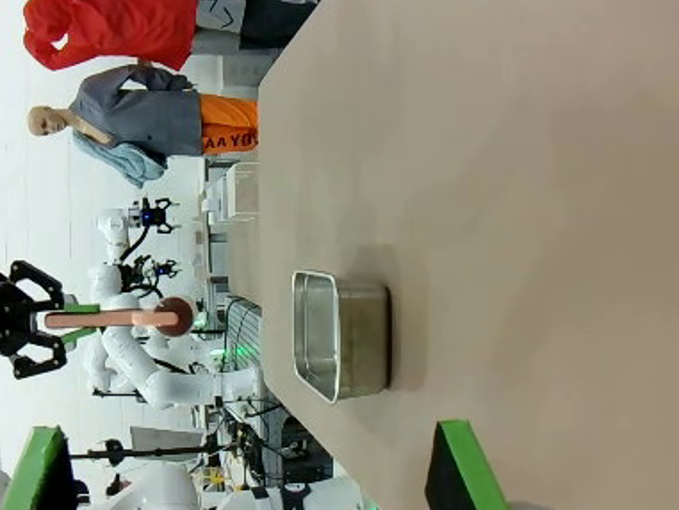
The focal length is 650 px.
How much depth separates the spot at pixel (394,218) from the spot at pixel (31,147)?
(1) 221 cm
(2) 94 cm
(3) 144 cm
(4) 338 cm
(4)
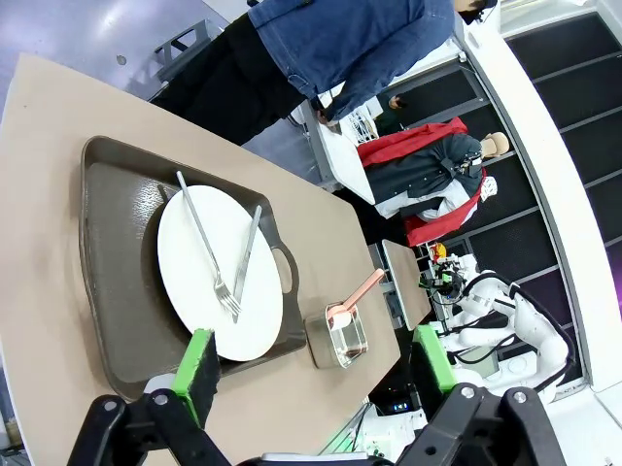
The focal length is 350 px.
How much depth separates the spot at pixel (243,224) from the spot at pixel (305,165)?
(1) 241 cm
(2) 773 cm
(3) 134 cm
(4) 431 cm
(1)
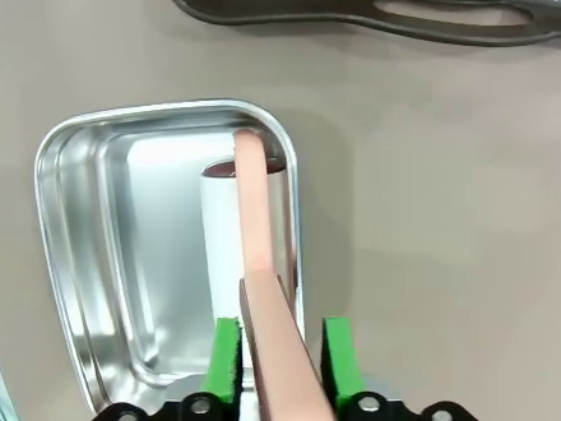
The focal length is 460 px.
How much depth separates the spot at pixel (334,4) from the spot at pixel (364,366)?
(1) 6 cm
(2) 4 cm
(1)
